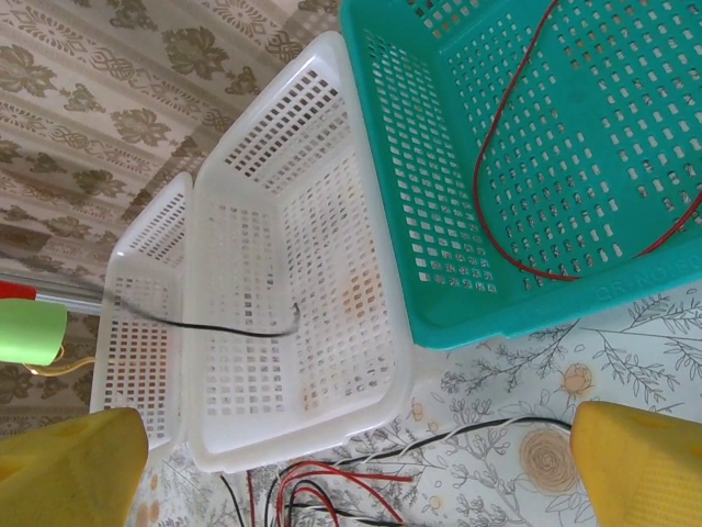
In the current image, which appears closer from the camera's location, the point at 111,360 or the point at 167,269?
the point at 111,360

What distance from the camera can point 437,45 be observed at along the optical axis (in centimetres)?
42.3

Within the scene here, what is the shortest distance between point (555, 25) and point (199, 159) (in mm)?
486

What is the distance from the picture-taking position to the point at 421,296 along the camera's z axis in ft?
0.862

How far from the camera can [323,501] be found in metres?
0.390

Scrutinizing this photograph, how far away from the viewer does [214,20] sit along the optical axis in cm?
45.5

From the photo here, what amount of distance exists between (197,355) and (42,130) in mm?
374

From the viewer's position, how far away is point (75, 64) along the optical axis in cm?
47.3

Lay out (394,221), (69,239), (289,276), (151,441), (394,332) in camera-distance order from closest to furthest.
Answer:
(394,332) → (394,221) → (289,276) → (151,441) → (69,239)

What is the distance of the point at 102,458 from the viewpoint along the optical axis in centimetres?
7.9

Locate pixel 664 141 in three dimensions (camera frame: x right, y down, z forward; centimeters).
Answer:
(20.1, -7.9, 27.5)

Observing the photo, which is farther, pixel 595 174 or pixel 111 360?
pixel 111 360

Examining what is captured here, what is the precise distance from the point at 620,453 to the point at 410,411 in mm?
296

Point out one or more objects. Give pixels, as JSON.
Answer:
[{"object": "red cable", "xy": [479, 208]}]

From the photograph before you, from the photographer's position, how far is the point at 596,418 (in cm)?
8.5

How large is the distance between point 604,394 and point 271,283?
0.364m

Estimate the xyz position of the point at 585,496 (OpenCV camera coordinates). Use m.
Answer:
(0.143, 0.144, 0.262)

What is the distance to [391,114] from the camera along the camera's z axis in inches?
13.50
